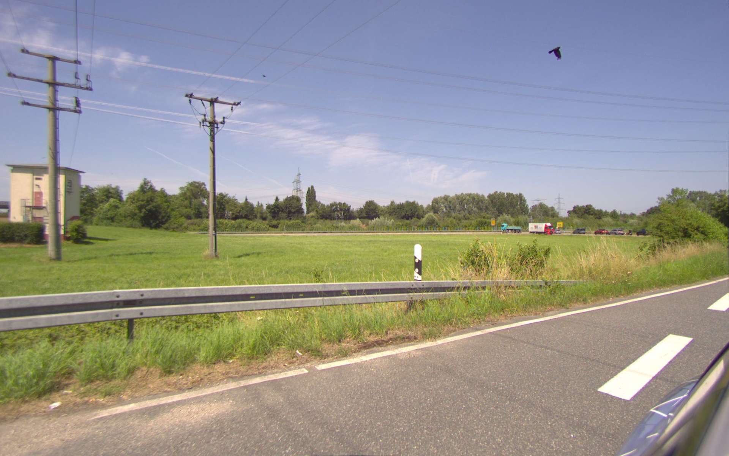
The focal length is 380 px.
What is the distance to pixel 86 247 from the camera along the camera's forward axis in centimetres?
4624

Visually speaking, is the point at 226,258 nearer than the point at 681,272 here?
No

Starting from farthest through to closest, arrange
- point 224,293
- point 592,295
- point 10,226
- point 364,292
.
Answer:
point 10,226, point 364,292, point 224,293, point 592,295

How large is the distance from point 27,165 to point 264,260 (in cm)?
4619

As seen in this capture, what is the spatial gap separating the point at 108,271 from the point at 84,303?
428 inches

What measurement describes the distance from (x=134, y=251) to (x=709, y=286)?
4731cm

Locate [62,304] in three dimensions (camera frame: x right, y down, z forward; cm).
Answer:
(-1075, 281, 1365)

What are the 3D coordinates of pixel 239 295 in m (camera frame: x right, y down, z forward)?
(-5.11, 2.95, 16.09)

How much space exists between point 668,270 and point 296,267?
1939cm

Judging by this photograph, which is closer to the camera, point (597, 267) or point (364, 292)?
point (597, 267)

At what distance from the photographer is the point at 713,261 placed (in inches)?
500

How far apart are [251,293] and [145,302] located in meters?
3.97

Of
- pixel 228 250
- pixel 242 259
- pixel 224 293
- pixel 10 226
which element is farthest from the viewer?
pixel 10 226

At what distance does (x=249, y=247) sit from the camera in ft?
157

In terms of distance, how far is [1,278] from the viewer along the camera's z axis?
67.4ft

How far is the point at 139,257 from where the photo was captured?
35.5 meters

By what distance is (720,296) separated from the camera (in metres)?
8.15

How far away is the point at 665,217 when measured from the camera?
26943 millimetres

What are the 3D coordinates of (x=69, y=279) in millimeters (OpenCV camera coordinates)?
(-15088, 2800, 19583)

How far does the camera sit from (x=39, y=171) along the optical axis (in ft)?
177

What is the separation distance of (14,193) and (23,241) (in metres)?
7.85

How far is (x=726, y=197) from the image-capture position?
68400 millimetres

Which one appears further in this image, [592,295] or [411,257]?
[411,257]
